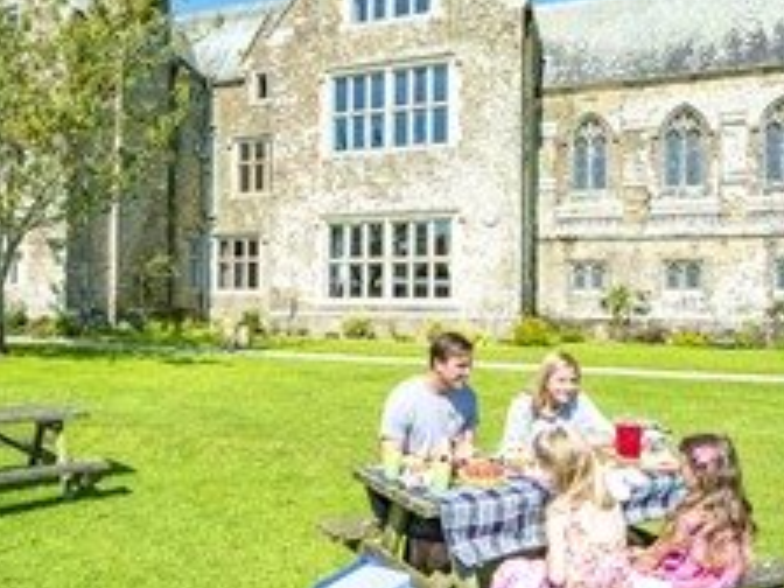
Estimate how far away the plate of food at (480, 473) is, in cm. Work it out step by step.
Opposite edges: (455, 473), (505, 471)
Real size ≈ 31.6 cm
Size in pixels = √((505 - 455)² + (473 - 471)²) = 50 px
Focal length ≈ 890 px
Depth = focal length · real size / size in pixels = 890 · 31.6 / 50 = 562.5 cm
